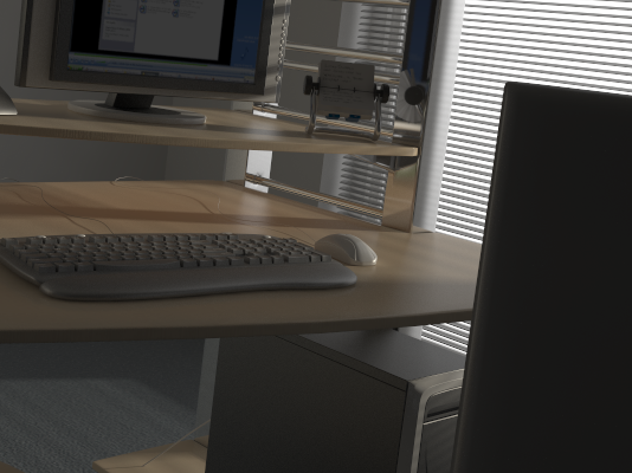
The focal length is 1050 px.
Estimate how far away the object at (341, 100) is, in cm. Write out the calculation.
Edge pixels: (303, 92), (390, 92)
Real span ≈ 15.7 cm
Span in the image = 390 - 303 = 87 px
Depth = focal length * real span / span in the image = 1050 * 15.7 / 87 = 189.5 cm
